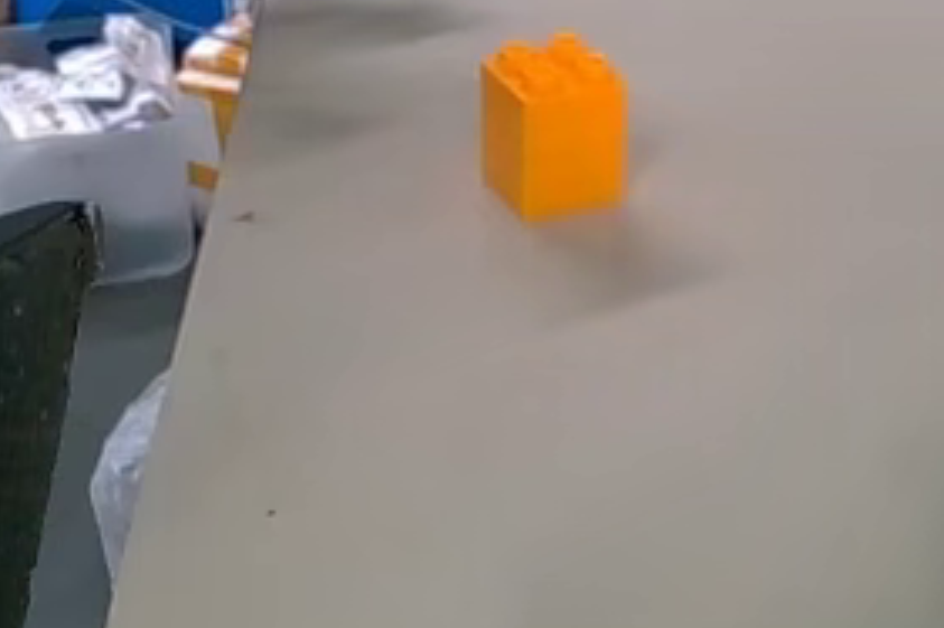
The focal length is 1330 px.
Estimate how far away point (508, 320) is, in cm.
34.2
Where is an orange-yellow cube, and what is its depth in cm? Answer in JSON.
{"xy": [555, 99], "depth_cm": 35.2}
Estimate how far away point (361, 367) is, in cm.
32.5
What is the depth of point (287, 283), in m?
0.359
